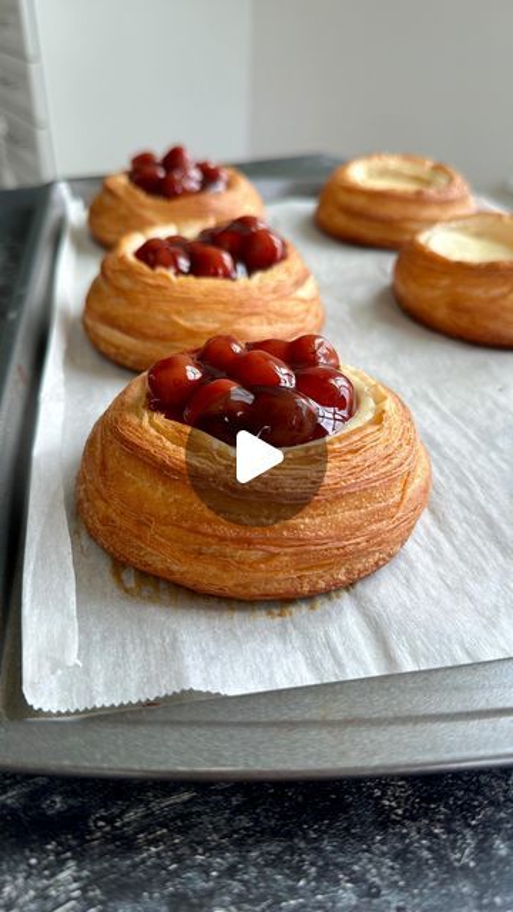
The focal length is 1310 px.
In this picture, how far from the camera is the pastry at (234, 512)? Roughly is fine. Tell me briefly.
Estimated at 388 mm.
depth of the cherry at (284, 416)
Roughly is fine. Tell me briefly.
Roughly 380 mm.
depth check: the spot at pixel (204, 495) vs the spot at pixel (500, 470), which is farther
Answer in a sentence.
The more distant is the spot at pixel (500, 470).
